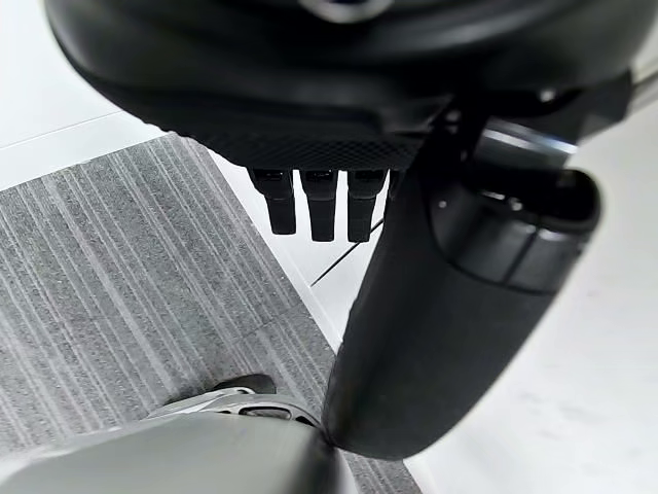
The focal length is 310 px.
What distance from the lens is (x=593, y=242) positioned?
132mm

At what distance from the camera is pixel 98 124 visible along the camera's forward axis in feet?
1.661

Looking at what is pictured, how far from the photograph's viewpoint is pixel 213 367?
542mm

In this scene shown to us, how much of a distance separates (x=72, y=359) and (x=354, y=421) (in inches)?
24.13

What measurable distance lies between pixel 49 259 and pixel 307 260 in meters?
0.432

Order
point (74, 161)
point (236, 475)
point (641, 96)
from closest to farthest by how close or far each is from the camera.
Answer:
point (236, 475), point (641, 96), point (74, 161)

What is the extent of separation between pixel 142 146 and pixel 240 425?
0.676 metres

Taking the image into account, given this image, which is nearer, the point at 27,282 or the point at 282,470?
the point at 282,470

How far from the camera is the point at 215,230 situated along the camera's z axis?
59.9 centimetres

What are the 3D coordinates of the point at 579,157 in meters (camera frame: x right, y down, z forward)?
(0.092, -0.040, 0.119)

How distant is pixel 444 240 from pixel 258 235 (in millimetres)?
614

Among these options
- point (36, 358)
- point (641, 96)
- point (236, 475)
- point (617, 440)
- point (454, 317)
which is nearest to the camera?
point (454, 317)

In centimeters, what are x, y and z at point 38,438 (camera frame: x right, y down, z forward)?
(-45.7, 26.5, 44.6)

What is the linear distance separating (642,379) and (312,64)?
0.639 feet

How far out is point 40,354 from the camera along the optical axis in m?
0.472

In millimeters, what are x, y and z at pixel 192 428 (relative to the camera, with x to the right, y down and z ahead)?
(-43, 47, 87)

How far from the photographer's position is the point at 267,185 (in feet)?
0.389

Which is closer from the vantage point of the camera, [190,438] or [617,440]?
[190,438]

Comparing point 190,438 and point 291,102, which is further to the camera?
point 190,438

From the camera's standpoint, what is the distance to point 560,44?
3.9 centimetres

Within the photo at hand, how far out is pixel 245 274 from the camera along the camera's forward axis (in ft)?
1.955

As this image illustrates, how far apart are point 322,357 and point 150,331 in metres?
0.307

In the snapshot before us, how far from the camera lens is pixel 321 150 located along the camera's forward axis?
7.2 centimetres
